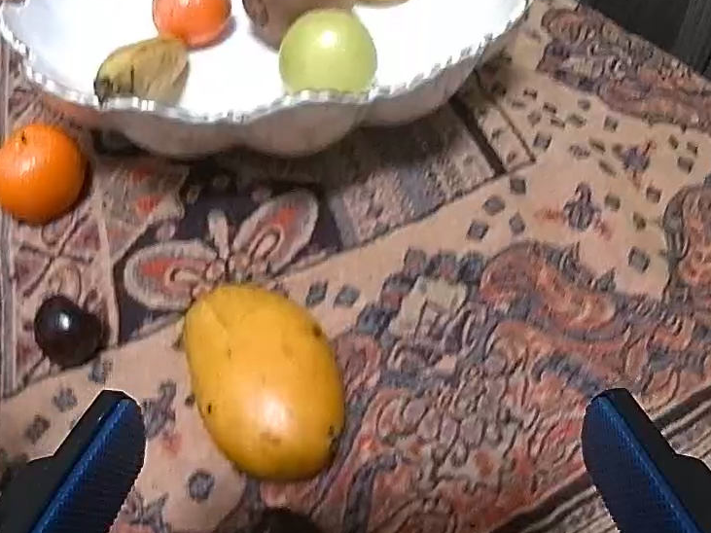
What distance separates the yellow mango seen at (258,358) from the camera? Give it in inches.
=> About 7.2 in.
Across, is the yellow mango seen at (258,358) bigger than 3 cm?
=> Yes.
